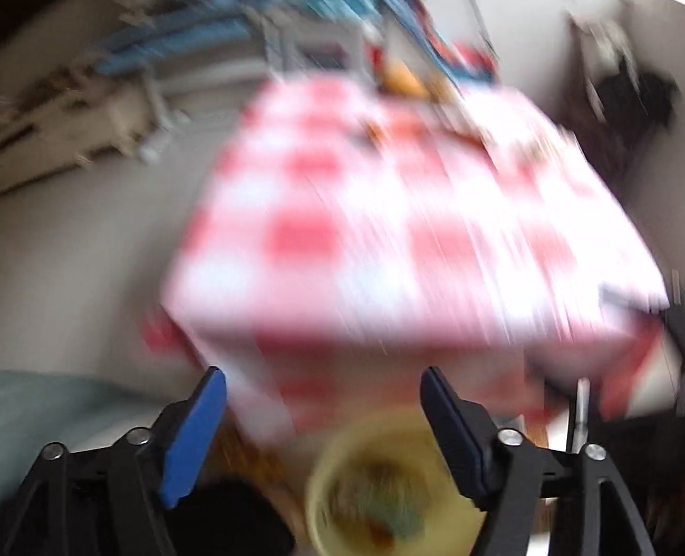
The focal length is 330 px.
Operator: Find a yellow basin. Give the pixel, then the depth in inches. Answer n/a if you can't see it.
Robot: <392, 504>, 16 inches
Operator: At which pixel can you see a checked tablecloth, and how far away, in inches? Answer n/a if you can't see it.
Robot: <403, 218>, 11 inches
Operator: Using depth, how far is pixel <93, 313> from pixel <478, 454> (inches)? Roughly is fine.
Robot: 37 inches.
